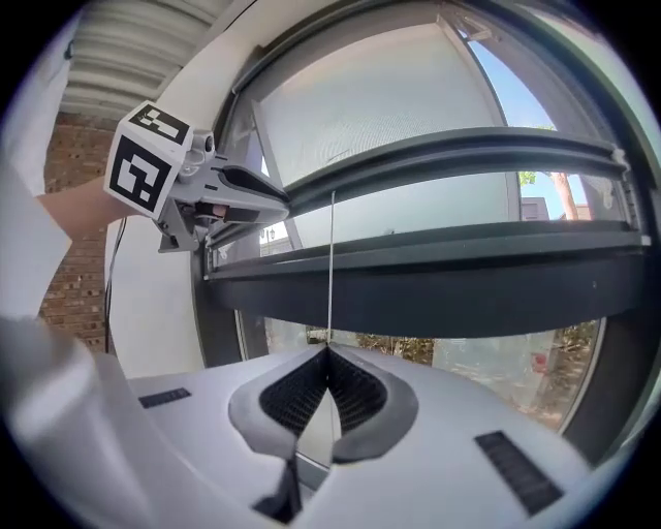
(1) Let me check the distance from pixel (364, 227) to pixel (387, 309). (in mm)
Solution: 410 mm
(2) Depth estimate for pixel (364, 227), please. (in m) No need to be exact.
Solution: 0.51 m
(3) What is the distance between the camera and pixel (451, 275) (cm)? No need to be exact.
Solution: 11 cm
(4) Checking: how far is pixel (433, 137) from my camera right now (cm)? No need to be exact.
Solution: 9 cm
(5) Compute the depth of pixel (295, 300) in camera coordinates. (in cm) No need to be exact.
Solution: 21 cm
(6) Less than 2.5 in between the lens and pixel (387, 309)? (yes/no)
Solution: No
